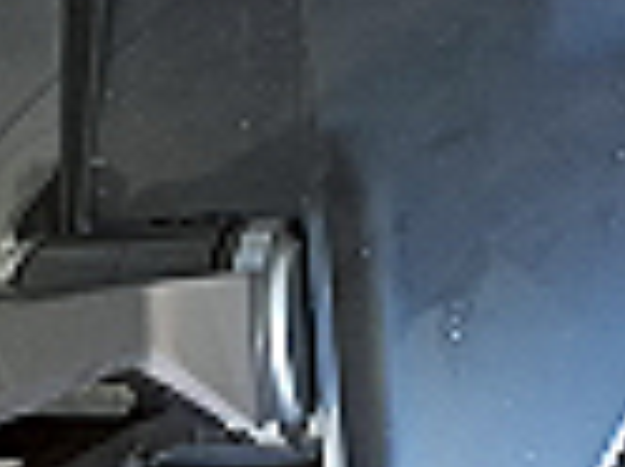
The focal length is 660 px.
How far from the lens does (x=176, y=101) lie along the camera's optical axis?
47.9 centimetres

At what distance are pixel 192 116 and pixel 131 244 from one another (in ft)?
0.490

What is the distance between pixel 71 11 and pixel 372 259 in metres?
0.301

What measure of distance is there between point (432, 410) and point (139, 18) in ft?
1.181

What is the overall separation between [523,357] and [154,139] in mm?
288

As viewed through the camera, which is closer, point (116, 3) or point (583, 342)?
point (583, 342)

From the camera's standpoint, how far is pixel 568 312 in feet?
1.234

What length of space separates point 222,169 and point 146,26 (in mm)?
142

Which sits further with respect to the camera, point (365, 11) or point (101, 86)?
point (101, 86)

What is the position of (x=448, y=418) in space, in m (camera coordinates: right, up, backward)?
(0.075, -0.103, -0.381)

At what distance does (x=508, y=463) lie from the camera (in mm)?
372

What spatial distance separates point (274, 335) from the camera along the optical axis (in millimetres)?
323

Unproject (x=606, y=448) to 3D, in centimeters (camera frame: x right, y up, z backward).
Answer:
(15.3, -11.3, -36.5)

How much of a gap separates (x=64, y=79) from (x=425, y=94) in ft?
0.866

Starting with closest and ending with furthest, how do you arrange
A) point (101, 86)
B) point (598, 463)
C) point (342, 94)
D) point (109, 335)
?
point (109, 335), point (598, 463), point (342, 94), point (101, 86)

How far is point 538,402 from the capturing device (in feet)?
1.226

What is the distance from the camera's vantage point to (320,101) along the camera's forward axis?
42.3cm

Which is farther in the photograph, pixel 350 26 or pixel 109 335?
pixel 350 26

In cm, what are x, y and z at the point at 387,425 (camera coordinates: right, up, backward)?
(4.2, -11.0, -38.6)

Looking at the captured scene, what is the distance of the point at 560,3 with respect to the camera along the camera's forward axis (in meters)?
0.396

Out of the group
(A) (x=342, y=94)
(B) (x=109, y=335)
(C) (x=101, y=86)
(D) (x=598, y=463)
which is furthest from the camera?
(C) (x=101, y=86)

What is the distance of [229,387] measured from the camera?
11.54 inches

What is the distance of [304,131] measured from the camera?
450mm
